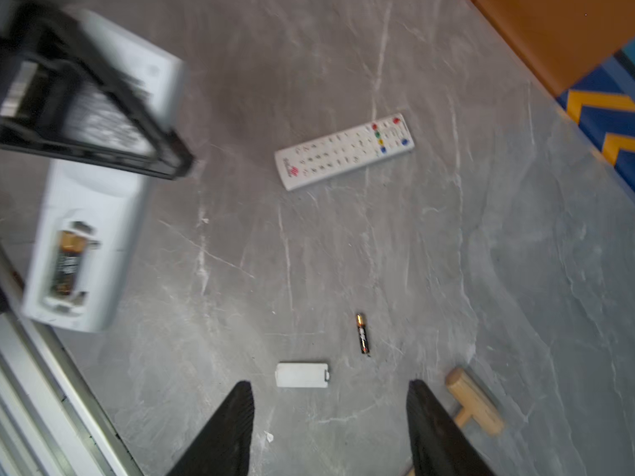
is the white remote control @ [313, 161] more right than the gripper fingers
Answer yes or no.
no
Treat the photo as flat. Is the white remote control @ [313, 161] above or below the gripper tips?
above
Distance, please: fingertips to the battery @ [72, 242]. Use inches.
7.2 inches
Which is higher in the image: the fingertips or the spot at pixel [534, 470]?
the fingertips
